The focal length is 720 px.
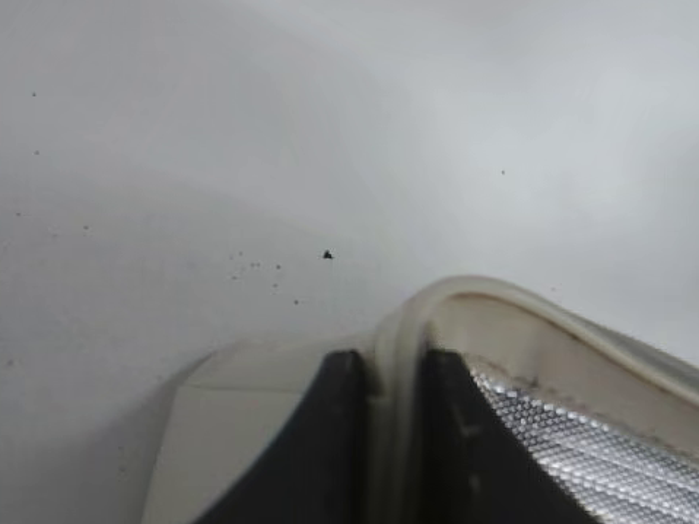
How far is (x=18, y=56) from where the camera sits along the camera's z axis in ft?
0.770

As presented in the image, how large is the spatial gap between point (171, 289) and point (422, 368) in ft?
0.492

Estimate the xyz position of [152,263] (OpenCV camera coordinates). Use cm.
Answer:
(-6.5, 0.0, 24.3)

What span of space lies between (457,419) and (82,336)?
167mm

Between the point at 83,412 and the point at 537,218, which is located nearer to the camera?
the point at 83,412

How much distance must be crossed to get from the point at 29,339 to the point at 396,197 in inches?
5.46

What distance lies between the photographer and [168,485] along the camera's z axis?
23.0 centimetres

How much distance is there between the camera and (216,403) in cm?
23.2

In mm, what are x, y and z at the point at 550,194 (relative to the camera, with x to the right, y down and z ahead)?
(91, -30, 320)

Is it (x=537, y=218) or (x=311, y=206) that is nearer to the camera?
(x=311, y=206)

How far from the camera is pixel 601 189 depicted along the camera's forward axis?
335mm

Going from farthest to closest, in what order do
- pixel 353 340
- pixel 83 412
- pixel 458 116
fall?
1. pixel 458 116
2. pixel 353 340
3. pixel 83 412

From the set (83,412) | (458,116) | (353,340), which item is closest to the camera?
(83,412)

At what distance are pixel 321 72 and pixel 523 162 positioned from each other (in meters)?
0.100

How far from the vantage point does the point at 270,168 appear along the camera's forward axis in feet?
0.868

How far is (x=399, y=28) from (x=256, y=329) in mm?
140

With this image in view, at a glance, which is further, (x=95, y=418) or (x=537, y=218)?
(x=537, y=218)

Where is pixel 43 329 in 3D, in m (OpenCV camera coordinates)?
(-0.093, 0.020, 0.226)

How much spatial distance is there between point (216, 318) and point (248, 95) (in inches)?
3.27

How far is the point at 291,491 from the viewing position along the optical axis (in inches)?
3.15

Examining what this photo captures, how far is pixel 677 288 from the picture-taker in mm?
349

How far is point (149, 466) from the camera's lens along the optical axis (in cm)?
23.4

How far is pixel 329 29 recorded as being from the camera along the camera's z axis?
0.931 ft
